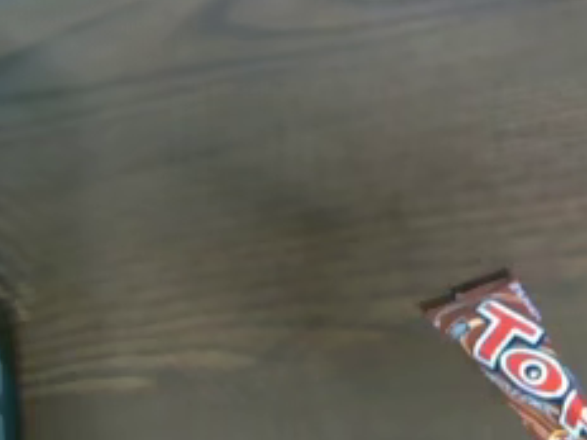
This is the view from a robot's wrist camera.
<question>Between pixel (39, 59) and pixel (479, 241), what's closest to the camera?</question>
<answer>pixel (479, 241)</answer>
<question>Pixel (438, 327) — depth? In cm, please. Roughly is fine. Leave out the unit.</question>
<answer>47</answer>
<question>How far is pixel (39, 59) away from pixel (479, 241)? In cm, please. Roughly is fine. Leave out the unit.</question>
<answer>35</answer>
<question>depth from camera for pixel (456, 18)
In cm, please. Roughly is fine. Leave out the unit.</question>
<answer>56</answer>
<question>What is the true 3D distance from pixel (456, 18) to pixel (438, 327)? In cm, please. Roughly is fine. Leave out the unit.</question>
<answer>21</answer>
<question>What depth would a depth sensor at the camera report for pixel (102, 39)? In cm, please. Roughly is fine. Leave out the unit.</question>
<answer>61</answer>
